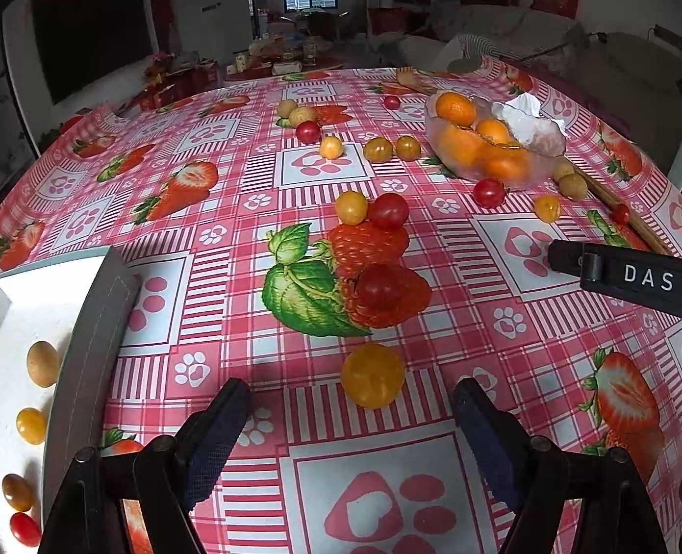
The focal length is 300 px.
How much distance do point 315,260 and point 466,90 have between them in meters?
0.452

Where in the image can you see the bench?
[447,504]

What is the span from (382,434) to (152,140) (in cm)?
44.4

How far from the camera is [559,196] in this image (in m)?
0.212

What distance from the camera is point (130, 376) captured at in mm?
123

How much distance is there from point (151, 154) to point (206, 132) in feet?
0.249

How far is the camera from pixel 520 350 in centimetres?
12.4

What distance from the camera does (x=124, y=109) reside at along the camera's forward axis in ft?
6.163

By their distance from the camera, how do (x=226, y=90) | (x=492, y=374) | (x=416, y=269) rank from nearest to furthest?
(x=492, y=374), (x=416, y=269), (x=226, y=90)

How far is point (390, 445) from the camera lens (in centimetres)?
10.3

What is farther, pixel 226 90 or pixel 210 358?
pixel 226 90

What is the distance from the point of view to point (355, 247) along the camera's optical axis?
17.2 centimetres

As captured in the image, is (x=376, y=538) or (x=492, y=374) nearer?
(x=376, y=538)

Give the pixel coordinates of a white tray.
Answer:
(89, 327)

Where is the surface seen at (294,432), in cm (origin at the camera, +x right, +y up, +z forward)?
(-1.9, -6.1, 10.8)

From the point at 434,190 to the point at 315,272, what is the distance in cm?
11.2

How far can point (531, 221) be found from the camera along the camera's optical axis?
0.611ft

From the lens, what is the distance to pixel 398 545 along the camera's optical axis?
2.99 inches

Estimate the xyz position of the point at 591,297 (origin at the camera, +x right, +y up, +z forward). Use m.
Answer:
(0.155, -0.009, 0.141)

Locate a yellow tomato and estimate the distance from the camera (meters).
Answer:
(373,375), 0.104 meters
